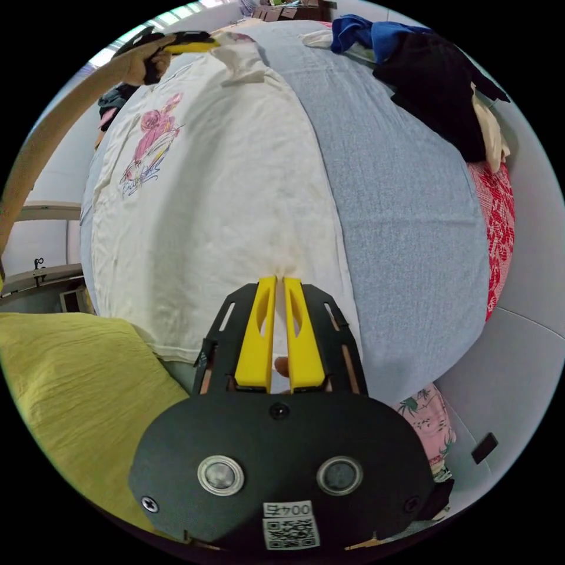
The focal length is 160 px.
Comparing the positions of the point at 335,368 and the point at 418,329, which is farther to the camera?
the point at 418,329

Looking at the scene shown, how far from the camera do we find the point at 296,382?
6.0cm

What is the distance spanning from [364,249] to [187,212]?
24.8cm

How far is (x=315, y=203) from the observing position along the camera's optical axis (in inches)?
6.85

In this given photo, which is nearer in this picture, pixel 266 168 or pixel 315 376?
pixel 315 376

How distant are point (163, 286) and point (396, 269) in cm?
34.4

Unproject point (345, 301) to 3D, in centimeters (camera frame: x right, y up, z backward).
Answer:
(7.2, -1.7, -18.6)

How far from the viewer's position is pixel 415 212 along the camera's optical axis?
157 millimetres

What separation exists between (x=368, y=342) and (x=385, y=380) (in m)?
0.080

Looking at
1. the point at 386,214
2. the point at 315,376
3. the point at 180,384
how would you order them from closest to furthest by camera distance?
the point at 315,376 → the point at 386,214 → the point at 180,384

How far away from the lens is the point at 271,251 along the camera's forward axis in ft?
0.633

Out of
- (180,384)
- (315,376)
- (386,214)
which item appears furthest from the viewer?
(180,384)

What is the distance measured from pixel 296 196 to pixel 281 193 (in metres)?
0.019

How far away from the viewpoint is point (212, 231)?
0.202 metres

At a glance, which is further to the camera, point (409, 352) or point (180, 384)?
point (180, 384)

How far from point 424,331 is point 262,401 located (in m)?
0.246

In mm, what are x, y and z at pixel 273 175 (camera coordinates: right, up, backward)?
(-12, 138, -177)

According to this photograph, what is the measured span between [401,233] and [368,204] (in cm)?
5.5

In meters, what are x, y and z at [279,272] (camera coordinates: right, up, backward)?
(-0.006, 0.018, -0.195)

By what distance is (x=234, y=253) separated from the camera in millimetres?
201

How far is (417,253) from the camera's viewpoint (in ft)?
0.542

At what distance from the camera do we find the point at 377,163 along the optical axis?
155 mm

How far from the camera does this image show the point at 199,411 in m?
0.042
